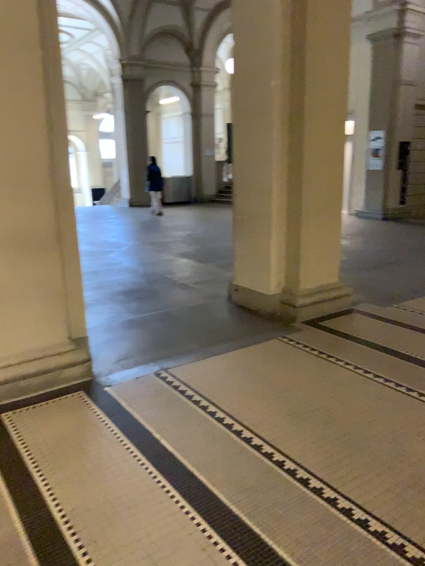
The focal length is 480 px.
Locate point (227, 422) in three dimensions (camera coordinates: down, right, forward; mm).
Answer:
(770, 80, 2596)

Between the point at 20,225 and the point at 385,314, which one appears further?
the point at 385,314

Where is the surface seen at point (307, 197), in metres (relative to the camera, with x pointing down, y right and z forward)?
(-0.75, 0.83, 4.21)

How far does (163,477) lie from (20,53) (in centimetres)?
240

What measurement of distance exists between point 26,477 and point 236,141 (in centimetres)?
330

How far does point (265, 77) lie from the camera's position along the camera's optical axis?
405cm

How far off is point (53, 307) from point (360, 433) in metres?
1.98

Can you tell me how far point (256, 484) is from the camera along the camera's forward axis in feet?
6.87

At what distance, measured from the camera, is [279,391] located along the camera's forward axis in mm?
2945

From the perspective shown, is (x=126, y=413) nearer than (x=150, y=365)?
Yes

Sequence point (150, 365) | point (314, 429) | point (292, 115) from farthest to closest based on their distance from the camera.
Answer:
point (292, 115) > point (150, 365) > point (314, 429)

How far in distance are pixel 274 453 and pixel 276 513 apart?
41 cm

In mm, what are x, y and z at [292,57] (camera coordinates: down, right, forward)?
(-1867, 657, 3963)

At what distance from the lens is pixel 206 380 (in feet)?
10.3

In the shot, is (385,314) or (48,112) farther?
(385,314)

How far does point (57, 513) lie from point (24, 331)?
4.32 ft

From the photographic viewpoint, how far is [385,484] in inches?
82.1

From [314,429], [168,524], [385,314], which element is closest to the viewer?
[168,524]

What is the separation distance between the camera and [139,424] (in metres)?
2.59

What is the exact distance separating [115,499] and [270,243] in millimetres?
2853

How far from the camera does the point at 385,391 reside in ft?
9.61

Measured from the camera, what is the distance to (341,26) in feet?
13.1

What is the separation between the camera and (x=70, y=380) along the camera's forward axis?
307 cm
